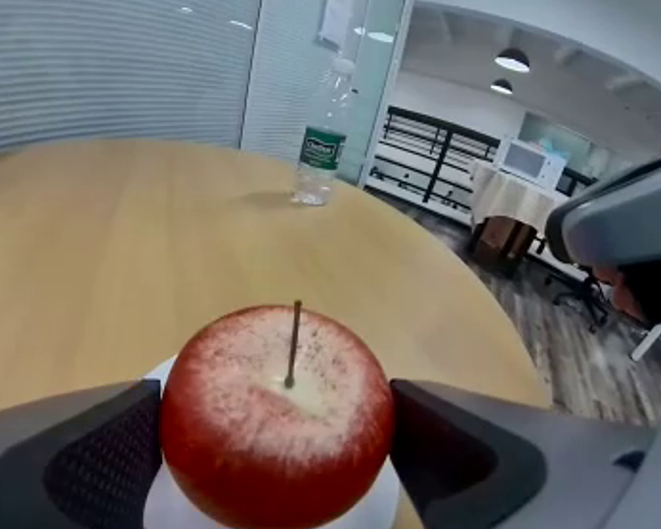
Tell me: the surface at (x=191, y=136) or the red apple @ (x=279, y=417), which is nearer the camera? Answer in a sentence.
Comparing how far the surface at (x=191, y=136) and the red apple @ (x=279, y=417) are from the camera, the nearer is the red apple @ (x=279, y=417).

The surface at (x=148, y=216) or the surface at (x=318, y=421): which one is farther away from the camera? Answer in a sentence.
Comparing the surface at (x=148, y=216) with the surface at (x=318, y=421), the object at greater depth is the surface at (x=148, y=216).

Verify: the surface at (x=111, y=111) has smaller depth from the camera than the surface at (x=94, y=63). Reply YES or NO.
NO.

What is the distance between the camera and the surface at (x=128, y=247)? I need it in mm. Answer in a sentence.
The photo places the surface at (x=128, y=247) at a depth of 243 millimetres.

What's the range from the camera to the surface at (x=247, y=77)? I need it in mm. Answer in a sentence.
From the lens, the surface at (x=247, y=77) is about 1061 millimetres away.

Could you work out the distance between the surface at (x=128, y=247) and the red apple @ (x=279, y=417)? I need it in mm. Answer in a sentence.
As the crow flies, the surface at (x=128, y=247) to the red apple @ (x=279, y=417) is 267 millimetres.

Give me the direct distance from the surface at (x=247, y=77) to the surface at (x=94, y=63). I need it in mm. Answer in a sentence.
The 3D distance between the surface at (x=247, y=77) and the surface at (x=94, y=63) comes to 672 millimetres.

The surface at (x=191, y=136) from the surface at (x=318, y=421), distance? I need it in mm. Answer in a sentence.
The distance of the surface at (x=191, y=136) from the surface at (x=318, y=421) is about 1148 millimetres.

